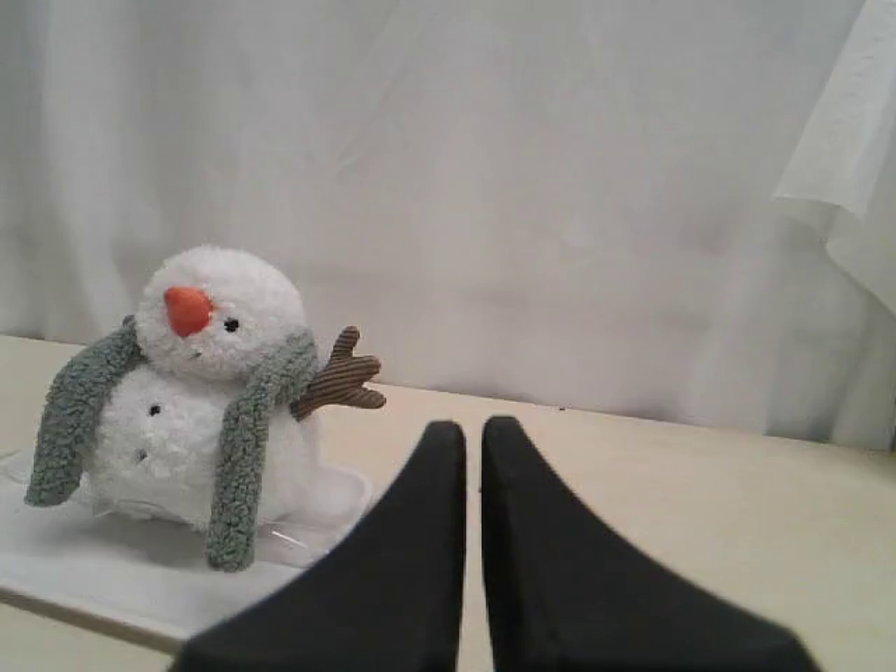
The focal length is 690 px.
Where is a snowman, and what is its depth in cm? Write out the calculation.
Pixel: (185, 420)
Endpoints: (125, 513), (297, 290)
Apparent size = √((297 − 125)² + (513 − 290)²) = 282 px
Actual size ≈ 17.8 cm
Depth = focal length × actual size / apparent size = 690 × 17.8 / 282 = 43.6 cm
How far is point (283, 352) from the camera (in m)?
0.444
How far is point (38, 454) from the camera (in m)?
0.435
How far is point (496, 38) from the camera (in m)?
0.648
